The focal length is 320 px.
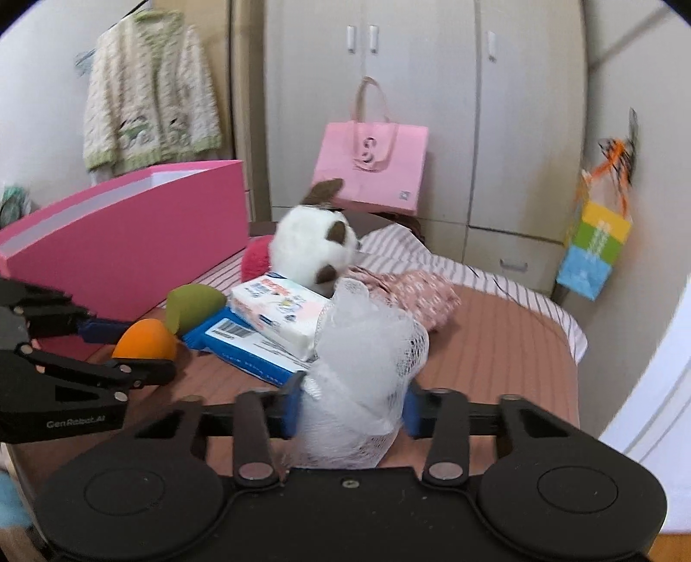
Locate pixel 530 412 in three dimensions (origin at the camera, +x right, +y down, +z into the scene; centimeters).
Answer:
(5.1, 3.0, 7.6)

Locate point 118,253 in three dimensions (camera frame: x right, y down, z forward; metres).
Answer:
(-0.194, -0.044, 0.217)

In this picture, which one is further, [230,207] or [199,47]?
[199,47]

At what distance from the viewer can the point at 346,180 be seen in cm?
86.0

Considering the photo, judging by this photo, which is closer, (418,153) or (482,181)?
(418,153)

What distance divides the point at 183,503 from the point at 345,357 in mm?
82

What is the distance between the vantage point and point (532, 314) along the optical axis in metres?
0.275

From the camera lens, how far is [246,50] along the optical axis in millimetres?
923

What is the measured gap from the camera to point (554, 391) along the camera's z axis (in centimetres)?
19.2

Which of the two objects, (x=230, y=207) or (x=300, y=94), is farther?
(x=300, y=94)

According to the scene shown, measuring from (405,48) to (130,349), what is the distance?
1003 mm

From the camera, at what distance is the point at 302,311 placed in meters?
0.202

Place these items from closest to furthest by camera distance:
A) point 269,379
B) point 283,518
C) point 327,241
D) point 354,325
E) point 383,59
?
point 283,518, point 354,325, point 269,379, point 327,241, point 383,59

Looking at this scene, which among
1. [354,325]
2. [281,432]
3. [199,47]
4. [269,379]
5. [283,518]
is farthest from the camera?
[199,47]

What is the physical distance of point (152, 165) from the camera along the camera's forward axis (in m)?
0.896

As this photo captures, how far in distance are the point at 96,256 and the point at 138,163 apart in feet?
3.091

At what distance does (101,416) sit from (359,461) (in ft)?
0.387

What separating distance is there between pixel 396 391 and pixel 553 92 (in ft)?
3.339

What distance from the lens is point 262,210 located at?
4.286 feet

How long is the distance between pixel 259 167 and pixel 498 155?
0.906m

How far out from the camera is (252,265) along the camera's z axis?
0.285m

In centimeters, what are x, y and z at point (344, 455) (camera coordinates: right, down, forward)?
(-0.2, 5.6, 11.2)

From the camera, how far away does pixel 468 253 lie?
99.8cm
